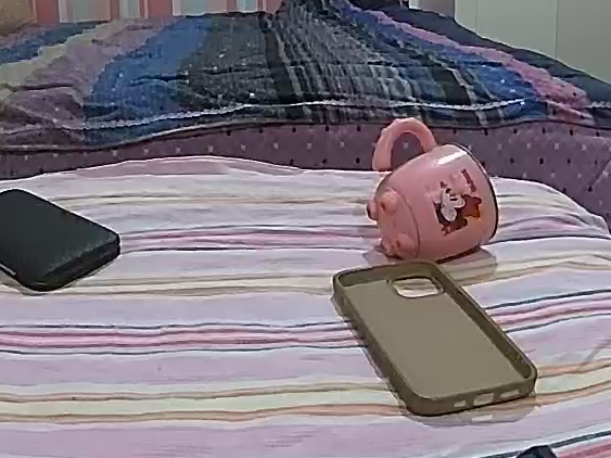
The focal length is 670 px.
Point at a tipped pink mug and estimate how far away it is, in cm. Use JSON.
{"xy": [436, 194], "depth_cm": 43.9}
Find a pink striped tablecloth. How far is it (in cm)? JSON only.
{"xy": [187, 449], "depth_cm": 29.8}
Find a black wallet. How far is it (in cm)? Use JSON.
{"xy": [32, 240], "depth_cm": 49.5}
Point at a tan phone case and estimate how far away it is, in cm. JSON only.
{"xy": [431, 352], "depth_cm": 35.8}
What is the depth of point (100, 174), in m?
0.614
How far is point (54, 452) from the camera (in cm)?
29.7
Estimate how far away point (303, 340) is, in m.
0.382
